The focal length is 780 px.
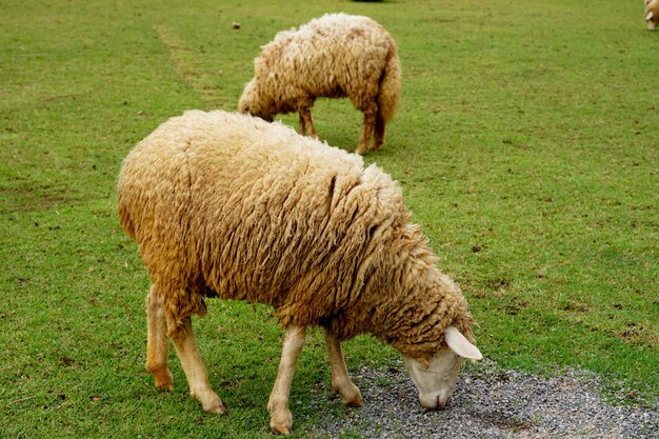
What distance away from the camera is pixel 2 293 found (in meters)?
6.60

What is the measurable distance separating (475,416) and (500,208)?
3992 mm

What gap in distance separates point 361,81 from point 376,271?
595 centimetres

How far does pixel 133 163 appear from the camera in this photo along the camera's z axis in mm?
5043

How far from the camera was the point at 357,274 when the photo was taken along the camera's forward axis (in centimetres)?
470

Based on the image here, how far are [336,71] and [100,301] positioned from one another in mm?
4971

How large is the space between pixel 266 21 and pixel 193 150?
49.4 feet

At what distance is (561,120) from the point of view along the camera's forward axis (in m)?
12.2

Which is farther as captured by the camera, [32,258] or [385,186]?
[32,258]

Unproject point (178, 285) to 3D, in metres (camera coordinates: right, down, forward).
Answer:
(-0.94, 0.41, 4.85)

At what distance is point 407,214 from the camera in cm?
494

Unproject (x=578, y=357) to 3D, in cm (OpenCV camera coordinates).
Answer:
(186, 103, 582)

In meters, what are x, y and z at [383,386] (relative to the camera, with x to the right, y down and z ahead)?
(0.38, 1.17, 5.46)

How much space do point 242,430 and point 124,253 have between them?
312 cm

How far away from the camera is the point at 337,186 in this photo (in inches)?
186

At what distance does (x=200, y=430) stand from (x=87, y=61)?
11667 millimetres

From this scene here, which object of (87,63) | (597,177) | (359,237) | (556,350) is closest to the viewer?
(359,237)

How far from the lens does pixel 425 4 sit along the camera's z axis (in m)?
23.2

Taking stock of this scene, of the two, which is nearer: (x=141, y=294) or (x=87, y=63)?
(x=141, y=294)

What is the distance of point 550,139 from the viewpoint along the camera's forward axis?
37.0 feet

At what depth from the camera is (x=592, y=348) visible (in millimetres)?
5941

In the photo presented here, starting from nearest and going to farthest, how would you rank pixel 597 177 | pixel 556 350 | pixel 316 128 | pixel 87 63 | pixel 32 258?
1. pixel 556 350
2. pixel 32 258
3. pixel 597 177
4. pixel 316 128
5. pixel 87 63

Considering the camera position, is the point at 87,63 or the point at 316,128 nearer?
the point at 316,128
